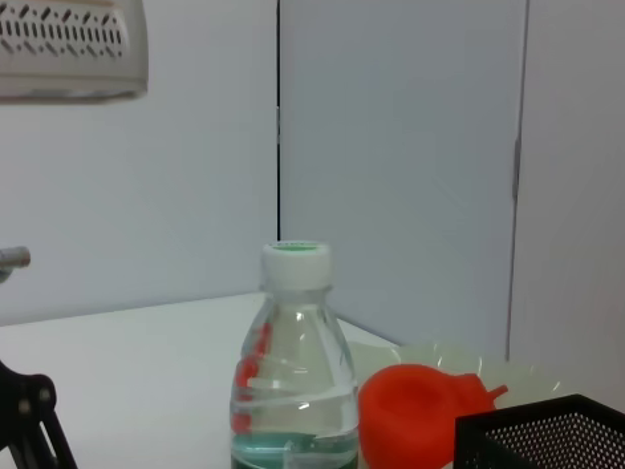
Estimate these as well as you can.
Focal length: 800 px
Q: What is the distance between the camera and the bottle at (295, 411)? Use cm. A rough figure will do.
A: roughly 35 cm
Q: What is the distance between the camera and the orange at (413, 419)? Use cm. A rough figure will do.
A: roughly 50 cm
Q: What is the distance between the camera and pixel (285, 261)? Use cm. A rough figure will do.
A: roughly 35 cm
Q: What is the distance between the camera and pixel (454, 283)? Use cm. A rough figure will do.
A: roughly 72 cm
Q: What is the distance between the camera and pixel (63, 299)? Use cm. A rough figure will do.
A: roughly 89 cm
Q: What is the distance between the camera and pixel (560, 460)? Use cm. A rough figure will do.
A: roughly 37 cm
